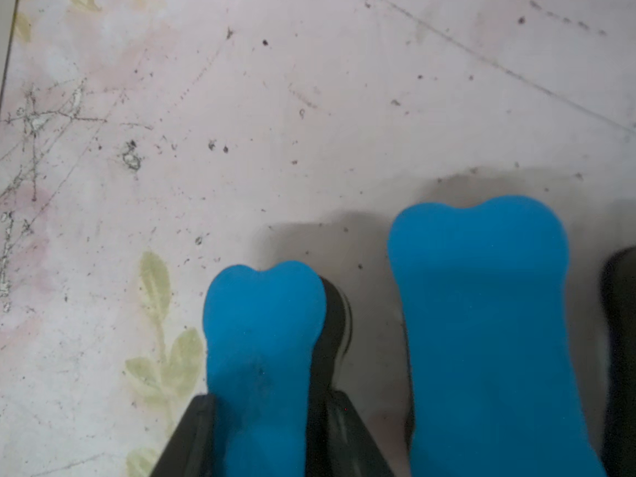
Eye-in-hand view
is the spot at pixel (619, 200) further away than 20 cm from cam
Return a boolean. false
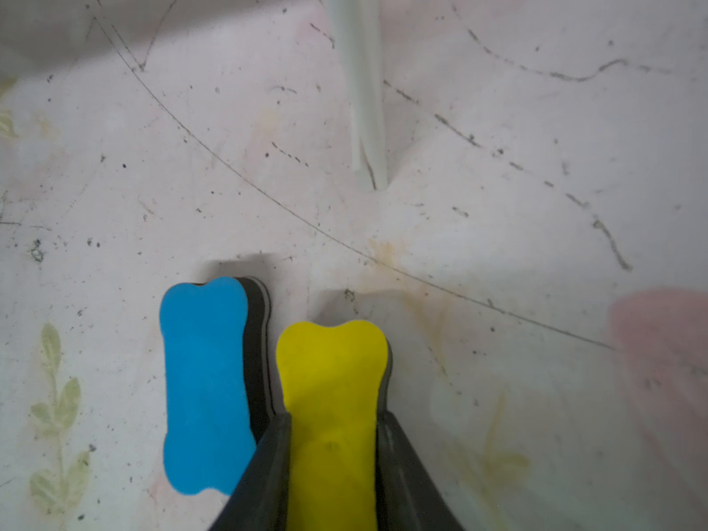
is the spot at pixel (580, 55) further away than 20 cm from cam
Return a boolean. false
